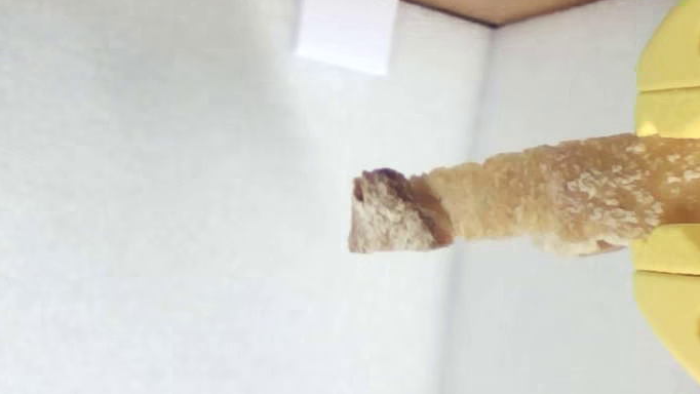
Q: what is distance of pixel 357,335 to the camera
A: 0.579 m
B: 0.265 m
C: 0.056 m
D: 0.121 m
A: A: 0.579 m
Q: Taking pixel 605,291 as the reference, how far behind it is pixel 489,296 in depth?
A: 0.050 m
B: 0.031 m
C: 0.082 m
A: C: 0.082 m
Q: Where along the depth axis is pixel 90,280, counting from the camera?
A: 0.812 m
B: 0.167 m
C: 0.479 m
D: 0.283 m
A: C: 0.479 m
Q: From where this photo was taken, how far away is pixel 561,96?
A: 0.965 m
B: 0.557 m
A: B: 0.557 m
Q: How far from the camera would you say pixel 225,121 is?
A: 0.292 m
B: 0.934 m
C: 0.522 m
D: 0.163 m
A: C: 0.522 m
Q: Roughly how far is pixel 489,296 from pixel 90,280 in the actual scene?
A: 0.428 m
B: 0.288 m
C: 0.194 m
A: B: 0.288 m
